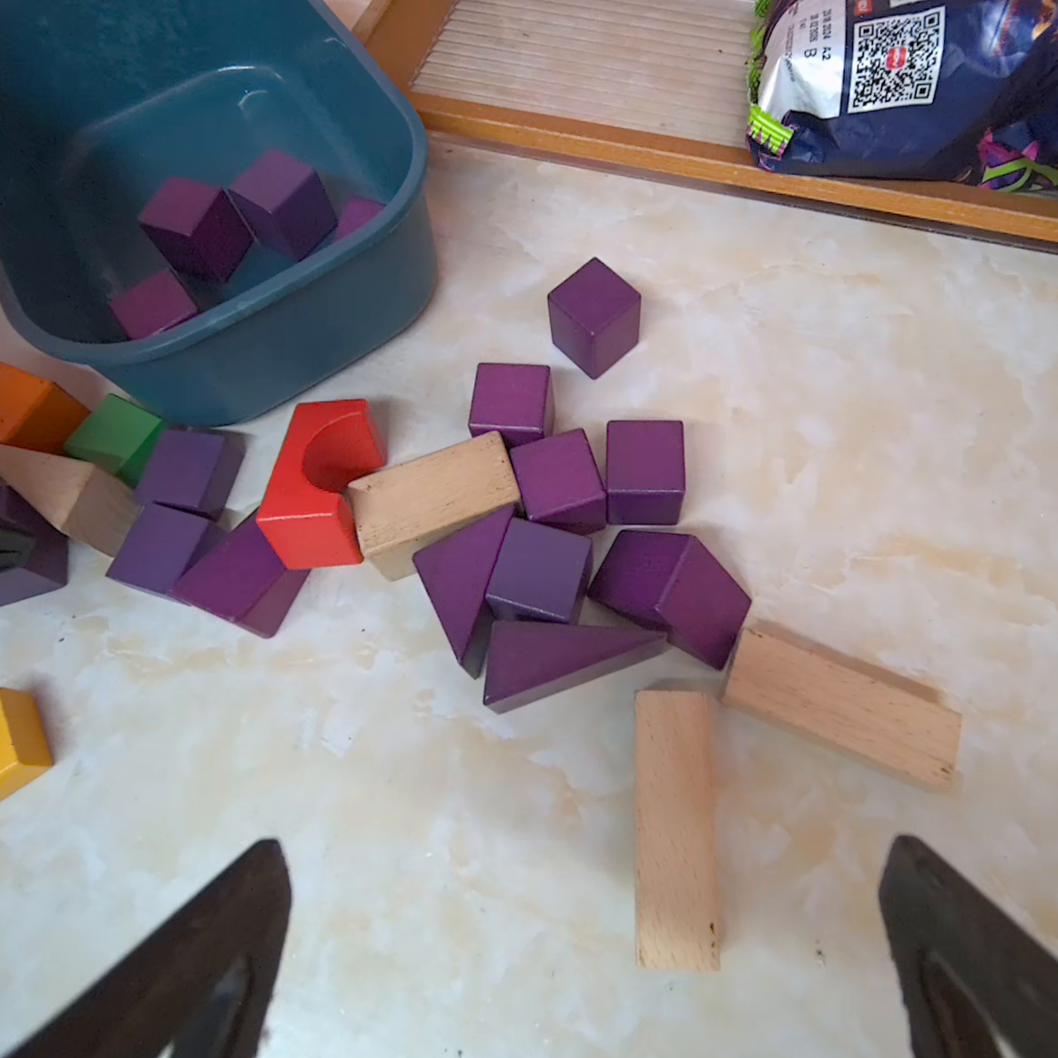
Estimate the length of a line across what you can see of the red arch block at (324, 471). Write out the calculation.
Physical span: about 6.4 cm
Edge pixels: (302, 569), (341, 400)
Apparent span = sqrt((341 - 302)^2 + (569 - 400)^2) = 173 px
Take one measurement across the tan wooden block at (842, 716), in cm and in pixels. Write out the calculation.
Physical span: about 2.9 cm
Edge pixels: (830, 746), (864, 664)
Apparent span = sqrt((864 - 830)^2 + (746 - 664)^2) = 89 px
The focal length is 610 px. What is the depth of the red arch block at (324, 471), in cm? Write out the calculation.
Depth = focal length * physical span / apparent span = 610 * 6.4 / 173 = 22.6 cm
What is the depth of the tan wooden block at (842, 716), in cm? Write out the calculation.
Depth = focal length * physical span / apparent span = 610 * 2.9 / 89 = 19.9 cm
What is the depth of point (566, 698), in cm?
22.4
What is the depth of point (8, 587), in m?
0.233
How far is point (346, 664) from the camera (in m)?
0.231
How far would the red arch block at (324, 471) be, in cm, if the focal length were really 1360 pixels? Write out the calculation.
Depth = focal length * physical span / apparent span = 1360 * 6.4 / 173 = 50.3 cm
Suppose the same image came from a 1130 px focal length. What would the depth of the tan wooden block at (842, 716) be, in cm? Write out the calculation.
Depth = focal length * physical span / apparent span = 1130 * 2.9 / 89 = 36.8 cm
